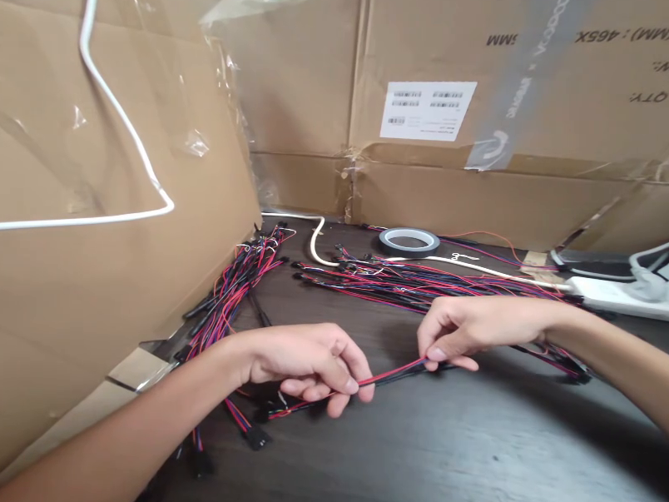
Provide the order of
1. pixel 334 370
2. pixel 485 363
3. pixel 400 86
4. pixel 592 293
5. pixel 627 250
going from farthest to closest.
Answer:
pixel 627 250, pixel 592 293, pixel 400 86, pixel 485 363, pixel 334 370

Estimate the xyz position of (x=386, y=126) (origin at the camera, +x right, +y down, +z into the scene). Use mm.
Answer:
(70, -227, 356)

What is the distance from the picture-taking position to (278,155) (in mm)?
435

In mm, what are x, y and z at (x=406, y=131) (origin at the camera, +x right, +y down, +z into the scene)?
(97, -215, 354)

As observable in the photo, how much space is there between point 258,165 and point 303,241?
20.0 cm

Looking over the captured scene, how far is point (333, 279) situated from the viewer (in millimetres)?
380

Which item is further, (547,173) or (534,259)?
(534,259)

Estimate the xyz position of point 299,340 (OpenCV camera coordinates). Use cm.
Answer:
(-2.9, 9.7, 21.5)

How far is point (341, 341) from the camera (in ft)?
0.80

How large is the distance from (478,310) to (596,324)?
78mm

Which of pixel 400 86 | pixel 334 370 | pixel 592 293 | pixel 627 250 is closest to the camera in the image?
pixel 334 370

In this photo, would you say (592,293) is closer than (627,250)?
Yes

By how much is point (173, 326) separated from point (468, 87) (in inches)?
19.89

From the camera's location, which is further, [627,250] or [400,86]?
[627,250]

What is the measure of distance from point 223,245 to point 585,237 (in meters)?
0.55

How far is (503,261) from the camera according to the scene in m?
0.44

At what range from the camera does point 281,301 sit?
35.2cm

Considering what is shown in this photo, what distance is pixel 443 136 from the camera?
0.35 metres

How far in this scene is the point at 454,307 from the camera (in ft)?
0.80

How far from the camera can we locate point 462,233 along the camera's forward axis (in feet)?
1.60

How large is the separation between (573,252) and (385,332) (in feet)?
1.21

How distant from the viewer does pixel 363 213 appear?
506mm

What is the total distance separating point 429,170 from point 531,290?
10.20 inches
